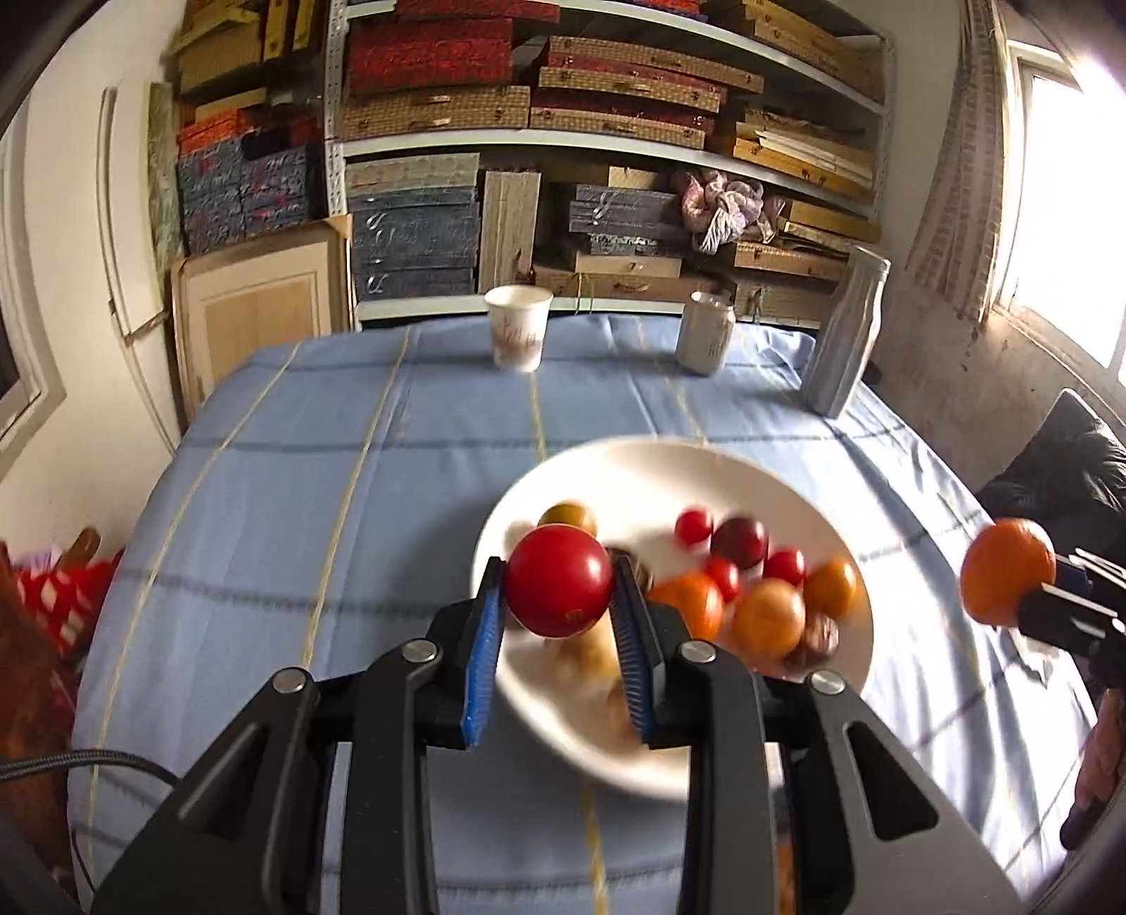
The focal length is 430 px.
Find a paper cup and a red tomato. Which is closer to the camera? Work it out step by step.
Paper cup: at (518, 328), depth ≈ 44.1 cm
Red tomato: at (560, 581), depth ≈ 10.4 cm
Compare the depths: 10.4 < 44.1
Answer: red tomato
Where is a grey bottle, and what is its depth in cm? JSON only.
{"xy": [845, 328], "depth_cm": 40.0}
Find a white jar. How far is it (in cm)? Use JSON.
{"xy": [704, 331], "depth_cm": 47.1}
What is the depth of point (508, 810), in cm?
16.0
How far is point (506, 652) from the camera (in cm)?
20.3
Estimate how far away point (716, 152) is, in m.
1.027
